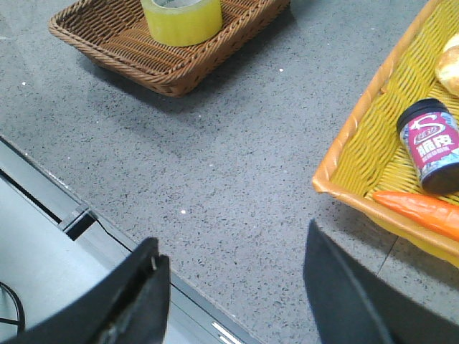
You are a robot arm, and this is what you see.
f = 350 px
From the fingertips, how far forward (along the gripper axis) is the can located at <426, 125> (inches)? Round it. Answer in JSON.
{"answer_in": 9}
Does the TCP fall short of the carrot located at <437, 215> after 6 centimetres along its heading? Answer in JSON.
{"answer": true}
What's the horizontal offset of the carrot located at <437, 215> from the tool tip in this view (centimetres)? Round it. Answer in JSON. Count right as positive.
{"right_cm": 16}
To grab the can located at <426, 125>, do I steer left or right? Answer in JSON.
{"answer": "right"}
